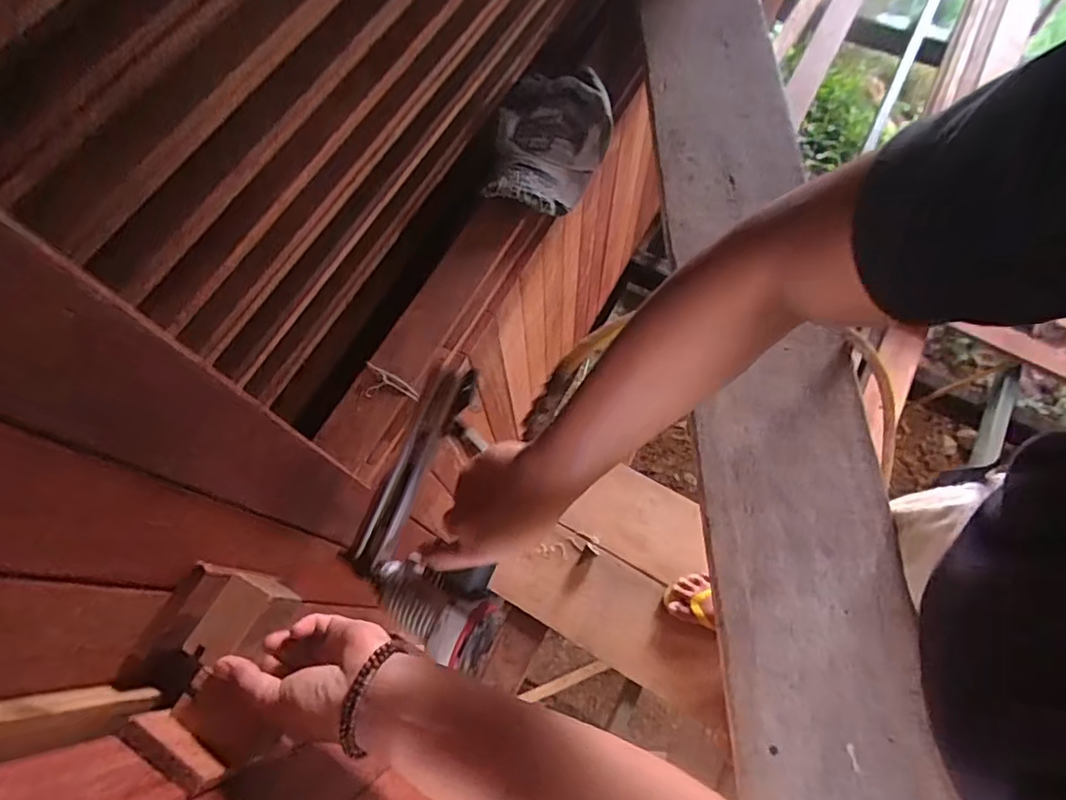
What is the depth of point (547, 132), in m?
0.762
